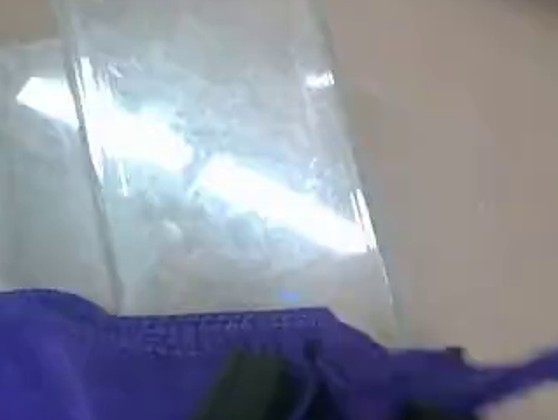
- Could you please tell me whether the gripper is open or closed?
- Unclear; it's too blurry to tell.
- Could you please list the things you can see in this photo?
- I can see shiny clear plastic, purple-blue fabric with a stitched edge, blurry dark shapes at the bottom, and a plain beige surface.
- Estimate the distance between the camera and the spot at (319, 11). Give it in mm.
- 209 millimetres
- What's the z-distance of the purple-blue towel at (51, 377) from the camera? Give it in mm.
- 227 millimetres
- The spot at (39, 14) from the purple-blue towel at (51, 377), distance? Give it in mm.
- 215 millimetres
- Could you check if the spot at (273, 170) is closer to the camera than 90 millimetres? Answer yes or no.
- No
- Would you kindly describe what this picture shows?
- The picture is a slightly blurry close-up of purple-blue fabric in front of clear, glossy plastic that reflects bright light, all over a pale beige surface.
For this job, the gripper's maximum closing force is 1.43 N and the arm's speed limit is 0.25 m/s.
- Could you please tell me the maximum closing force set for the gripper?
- The gripper's maximum closing force is 1.43 N.
